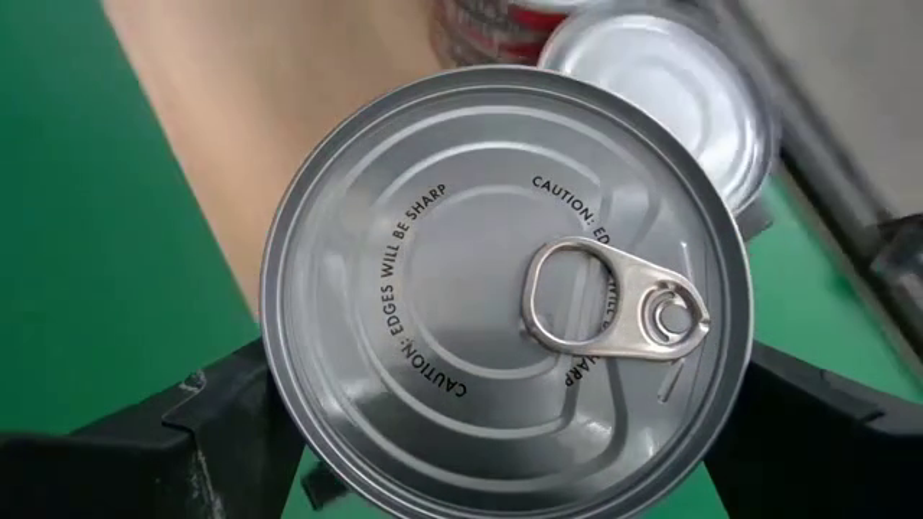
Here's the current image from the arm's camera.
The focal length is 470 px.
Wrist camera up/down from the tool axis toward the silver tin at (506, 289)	up
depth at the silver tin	80 mm
